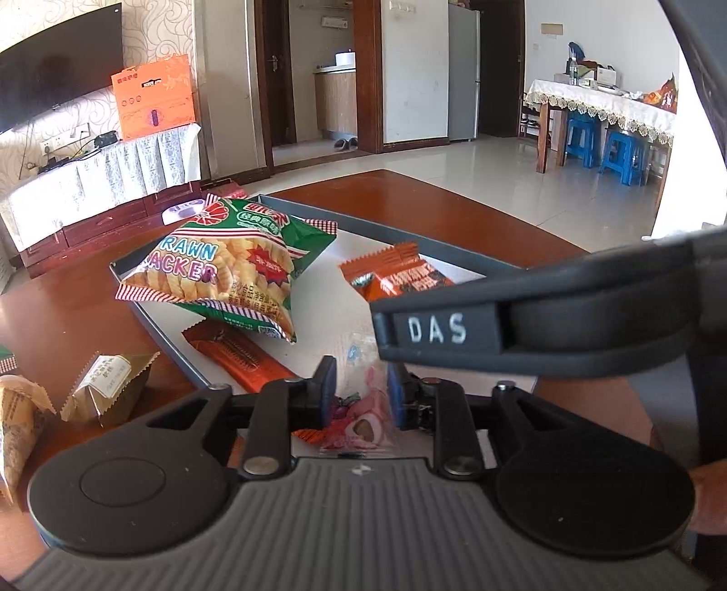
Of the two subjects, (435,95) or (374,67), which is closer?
(374,67)

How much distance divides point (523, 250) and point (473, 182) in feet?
6.08

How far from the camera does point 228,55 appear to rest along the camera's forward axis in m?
1.62

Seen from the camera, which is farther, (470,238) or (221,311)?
(470,238)

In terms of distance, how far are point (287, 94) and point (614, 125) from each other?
335.9 centimetres

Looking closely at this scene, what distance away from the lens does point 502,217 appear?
1.226ft

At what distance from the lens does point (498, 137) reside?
350.6cm

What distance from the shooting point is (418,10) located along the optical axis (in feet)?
7.09

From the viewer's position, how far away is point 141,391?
161 millimetres

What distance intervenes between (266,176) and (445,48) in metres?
2.02

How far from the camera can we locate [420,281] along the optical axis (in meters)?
0.17

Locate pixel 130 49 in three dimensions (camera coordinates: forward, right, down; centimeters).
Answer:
(127.0, -139.3, -140.6)

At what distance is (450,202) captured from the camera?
1.366 ft

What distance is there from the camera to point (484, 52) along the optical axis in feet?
11.40

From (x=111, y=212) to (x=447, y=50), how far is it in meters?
2.96

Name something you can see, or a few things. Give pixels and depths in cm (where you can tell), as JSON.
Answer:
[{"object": "orange snack packet", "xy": [400, 273], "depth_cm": 17.1}, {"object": "grey tray", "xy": [455, 255], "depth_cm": 22.0}, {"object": "clear pink candy packet", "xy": [364, 409]}, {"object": "orange bar", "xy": [236, 357], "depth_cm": 17.0}, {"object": "green prawn cracker bag", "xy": [218, 268], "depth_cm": 16.7}]

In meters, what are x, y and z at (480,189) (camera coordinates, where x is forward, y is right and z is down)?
(1.872, 0.688, -0.567)

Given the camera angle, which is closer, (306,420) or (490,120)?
(306,420)
